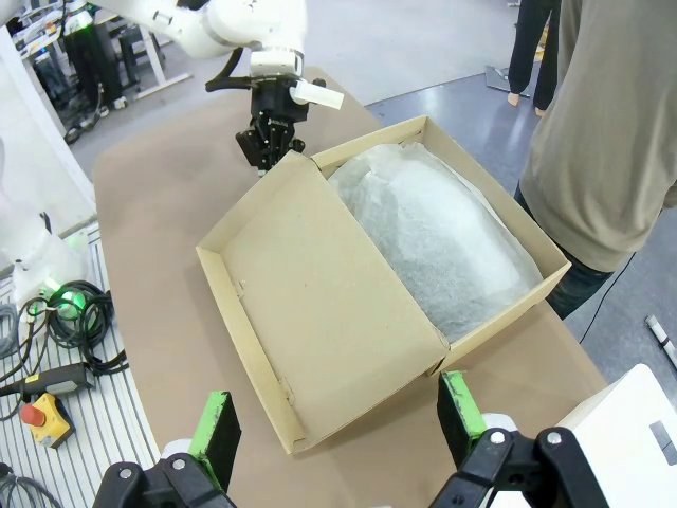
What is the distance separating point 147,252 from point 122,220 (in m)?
0.125

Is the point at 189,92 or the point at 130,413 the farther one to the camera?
the point at 189,92

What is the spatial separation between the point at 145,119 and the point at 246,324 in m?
2.230

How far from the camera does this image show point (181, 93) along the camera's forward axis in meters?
2.252

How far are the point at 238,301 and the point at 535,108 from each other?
206.2cm

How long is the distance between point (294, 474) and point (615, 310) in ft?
3.757

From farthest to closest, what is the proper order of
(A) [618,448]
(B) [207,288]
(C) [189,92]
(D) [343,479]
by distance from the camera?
(C) [189,92]
(B) [207,288]
(D) [343,479]
(A) [618,448]

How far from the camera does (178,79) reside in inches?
92.27

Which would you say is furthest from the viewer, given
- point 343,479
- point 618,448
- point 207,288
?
point 207,288

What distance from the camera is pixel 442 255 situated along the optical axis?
45.9 cm

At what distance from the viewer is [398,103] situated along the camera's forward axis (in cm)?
203.5

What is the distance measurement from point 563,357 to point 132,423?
0.664 m

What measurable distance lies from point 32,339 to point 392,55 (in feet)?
8.057

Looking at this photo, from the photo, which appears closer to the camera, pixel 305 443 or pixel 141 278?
pixel 305 443

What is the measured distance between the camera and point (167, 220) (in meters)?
0.677

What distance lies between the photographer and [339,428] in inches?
16.53

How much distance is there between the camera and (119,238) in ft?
2.229

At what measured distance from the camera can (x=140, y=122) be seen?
217.2cm

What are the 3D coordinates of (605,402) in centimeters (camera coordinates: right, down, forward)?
(26.7, 13.3, 29.5)

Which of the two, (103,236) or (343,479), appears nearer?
(343,479)

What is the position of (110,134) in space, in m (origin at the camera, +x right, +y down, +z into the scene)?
(-1.484, -0.877, 2.189)

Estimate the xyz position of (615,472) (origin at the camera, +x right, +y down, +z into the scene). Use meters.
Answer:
(0.272, 0.199, 0.261)

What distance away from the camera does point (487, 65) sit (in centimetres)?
209.7
